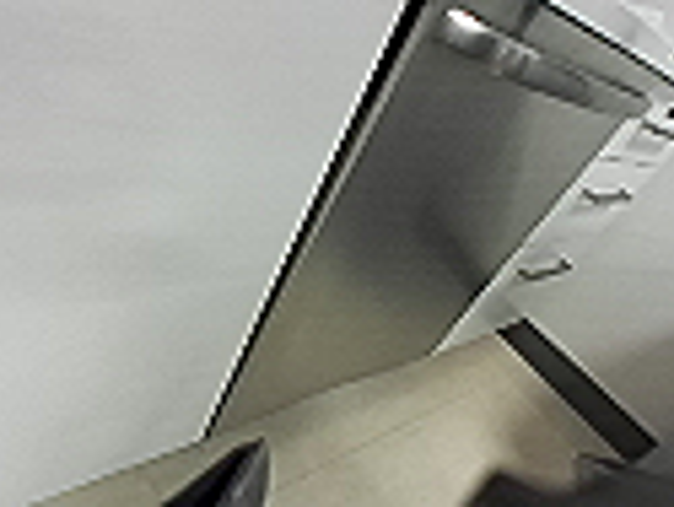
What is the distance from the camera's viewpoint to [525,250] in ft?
3.52

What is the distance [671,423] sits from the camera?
4.260 feet

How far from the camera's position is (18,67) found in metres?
0.29

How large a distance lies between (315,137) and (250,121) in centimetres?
7.2

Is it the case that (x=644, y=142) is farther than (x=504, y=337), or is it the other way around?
(x=504, y=337)

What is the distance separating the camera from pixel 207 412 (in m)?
0.76

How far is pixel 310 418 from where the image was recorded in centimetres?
104.3

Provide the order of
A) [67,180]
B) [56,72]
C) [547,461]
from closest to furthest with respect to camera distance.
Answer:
[56,72] < [67,180] < [547,461]

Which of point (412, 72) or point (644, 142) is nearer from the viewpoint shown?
point (412, 72)

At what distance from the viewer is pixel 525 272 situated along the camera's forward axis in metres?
1.18

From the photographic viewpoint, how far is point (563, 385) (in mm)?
1484

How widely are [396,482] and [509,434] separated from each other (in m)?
0.41

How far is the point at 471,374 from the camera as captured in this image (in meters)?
1.39

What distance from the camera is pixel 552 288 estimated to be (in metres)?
1.46

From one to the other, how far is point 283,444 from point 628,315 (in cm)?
99.4

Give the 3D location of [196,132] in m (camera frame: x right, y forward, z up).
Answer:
(-0.111, 0.390, 0.096)

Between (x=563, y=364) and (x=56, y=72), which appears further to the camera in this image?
(x=563, y=364)

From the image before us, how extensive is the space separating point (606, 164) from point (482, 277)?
335 millimetres

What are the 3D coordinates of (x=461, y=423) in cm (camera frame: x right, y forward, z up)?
(30.8, 121.7, -42.2)

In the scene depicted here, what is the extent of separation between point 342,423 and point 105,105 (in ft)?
2.89

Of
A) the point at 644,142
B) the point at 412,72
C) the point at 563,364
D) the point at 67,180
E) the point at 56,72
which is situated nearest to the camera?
the point at 56,72

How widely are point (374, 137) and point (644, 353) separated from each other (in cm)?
121.1

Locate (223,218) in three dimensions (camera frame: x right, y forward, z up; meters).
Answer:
(-0.107, 0.467, 0.033)
